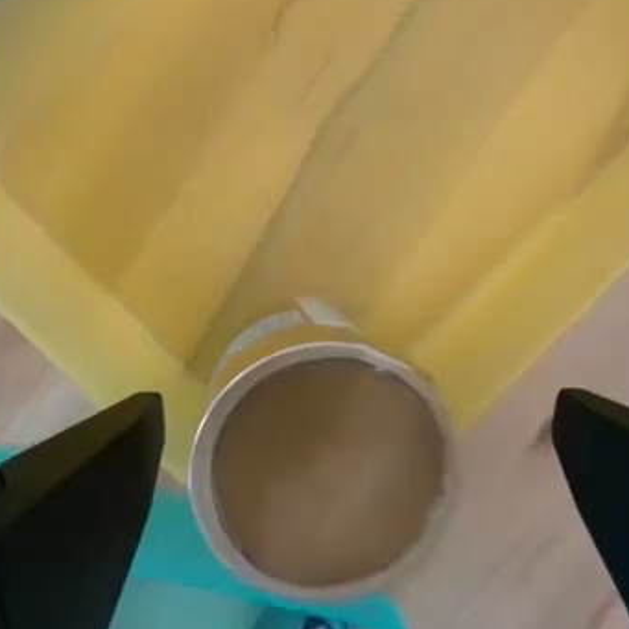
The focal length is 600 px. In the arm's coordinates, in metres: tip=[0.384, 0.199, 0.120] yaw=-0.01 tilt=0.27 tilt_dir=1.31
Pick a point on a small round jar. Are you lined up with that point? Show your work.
Small round jar: at (323, 469)
Spot straight below the gripper: (348, 394)
Offset right in the image ≈ -0.005 m
Offset up in the image ≈ -0.017 m
Image right, in the arm's axes = (cos(yaw), sin(yaw)) = (cos(-0.01), sin(-0.01)) = (1.000, -0.010)
Image up, in the arm's axes = (-sin(yaw), cos(yaw)) = (0.010, 1.000)
Move = offset right · image right + offset up · image up = -0.005 · (1.000, -0.010) + (-0.017) · (0.010, 1.000) = (-0.005, -0.017) m
New position = tip + move = (0.384, 0.199) + (-0.005, -0.017) = (0.379, 0.182) m
Length of the move = √((-0.005)² + (-0.017)²) = 0.018 m
Lined up (within 0.02 m)? 0.018 < 0.02, so yes
